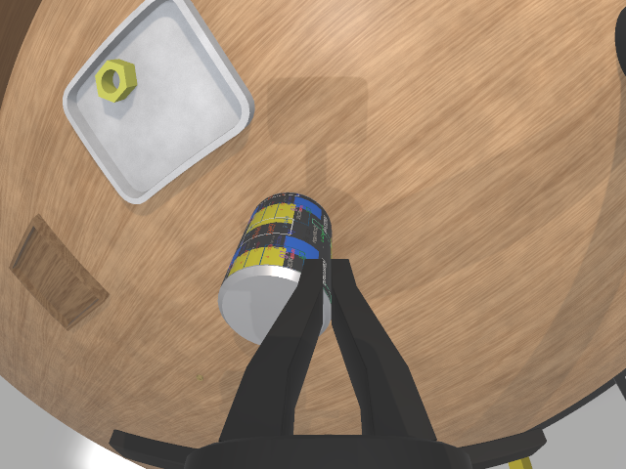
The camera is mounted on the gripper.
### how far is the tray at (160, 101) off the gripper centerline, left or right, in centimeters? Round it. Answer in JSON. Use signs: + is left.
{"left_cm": 14}

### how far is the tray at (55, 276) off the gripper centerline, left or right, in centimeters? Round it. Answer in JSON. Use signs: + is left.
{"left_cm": 38}

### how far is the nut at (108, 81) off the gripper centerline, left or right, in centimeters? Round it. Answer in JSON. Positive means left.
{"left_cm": 18}

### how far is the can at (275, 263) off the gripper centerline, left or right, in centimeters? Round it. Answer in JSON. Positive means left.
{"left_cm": 3}

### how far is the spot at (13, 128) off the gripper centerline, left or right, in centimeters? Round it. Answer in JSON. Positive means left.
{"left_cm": 36}

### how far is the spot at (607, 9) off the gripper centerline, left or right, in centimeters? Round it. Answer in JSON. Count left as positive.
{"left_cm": -26}

